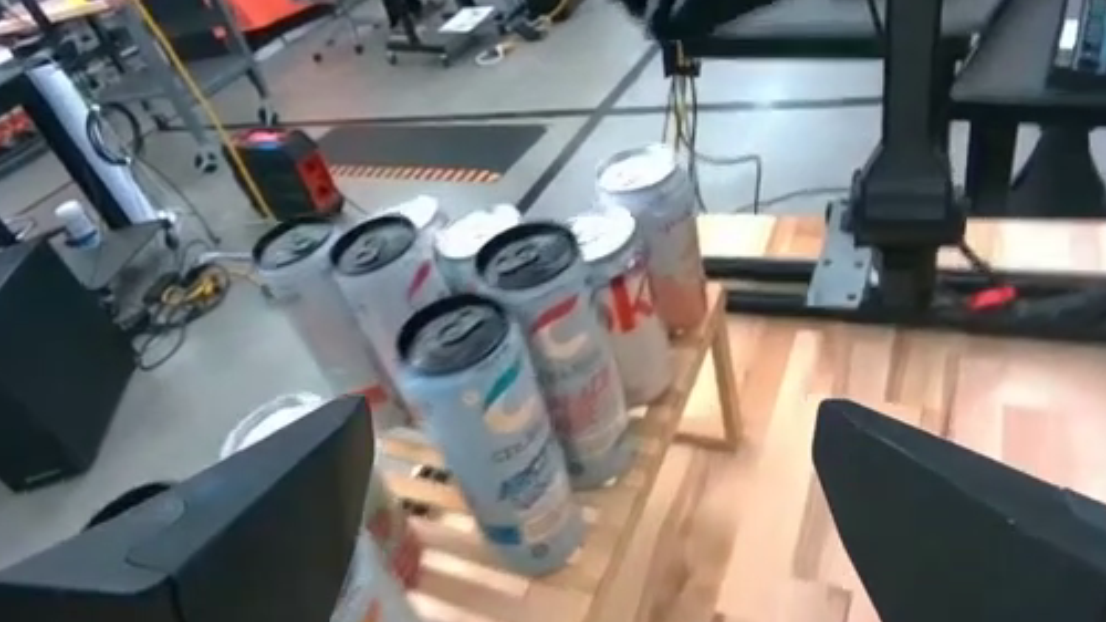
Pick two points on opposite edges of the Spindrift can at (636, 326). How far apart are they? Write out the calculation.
Physical size ≈ 12.4 cm
Edge pixels: (598, 212), (659, 395)
Size in the image = √((659 − 598)² + (395 − 212)²) = 193 px
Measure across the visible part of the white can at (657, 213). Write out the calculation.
Physical size ≈ 12.4 cm
Edge pixels: (626, 152), (705, 307)
Size in the image = √((705 − 626)² + (307 − 152)²) = 174 px
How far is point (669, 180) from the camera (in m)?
0.44
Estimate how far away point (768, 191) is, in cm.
242.2
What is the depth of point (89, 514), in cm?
205.5
